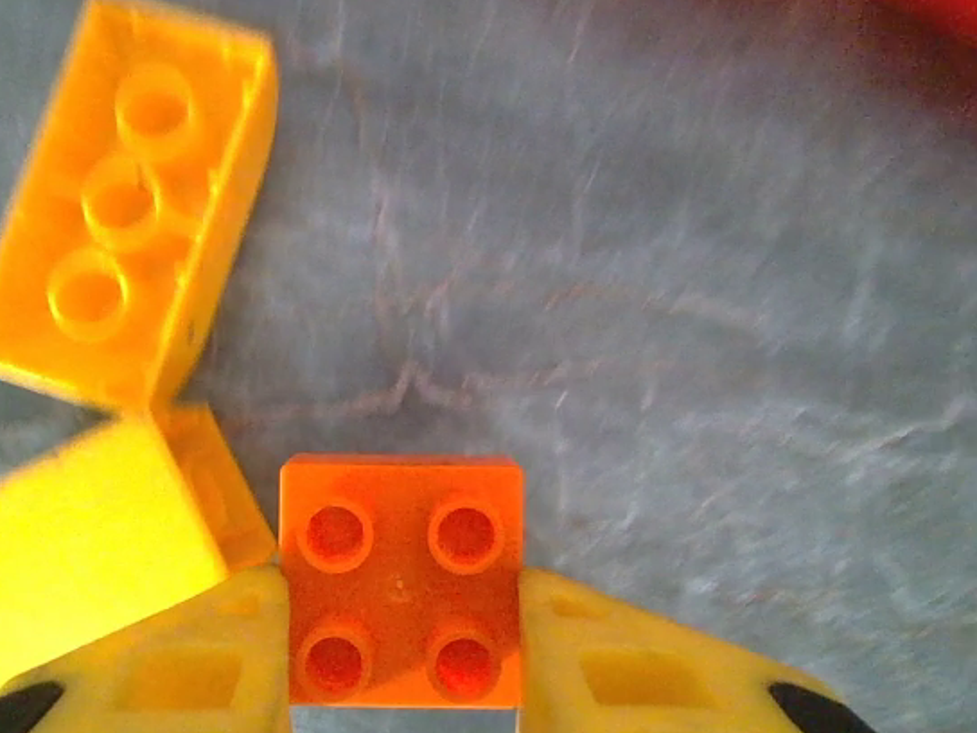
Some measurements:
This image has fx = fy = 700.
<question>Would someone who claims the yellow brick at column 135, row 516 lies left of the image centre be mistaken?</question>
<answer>No</answer>
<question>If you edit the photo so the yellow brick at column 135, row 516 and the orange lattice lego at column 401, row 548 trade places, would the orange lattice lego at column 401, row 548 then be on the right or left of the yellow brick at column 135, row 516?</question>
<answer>Left</answer>
